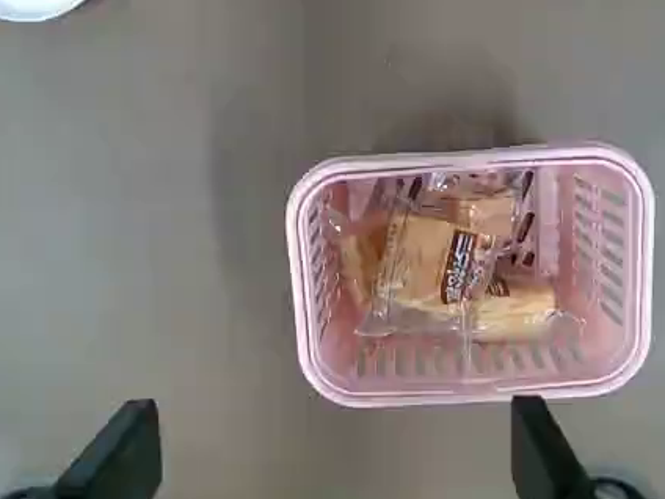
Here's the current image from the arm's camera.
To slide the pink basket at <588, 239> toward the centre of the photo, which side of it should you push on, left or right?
Right
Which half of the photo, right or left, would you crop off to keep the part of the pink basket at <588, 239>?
Left
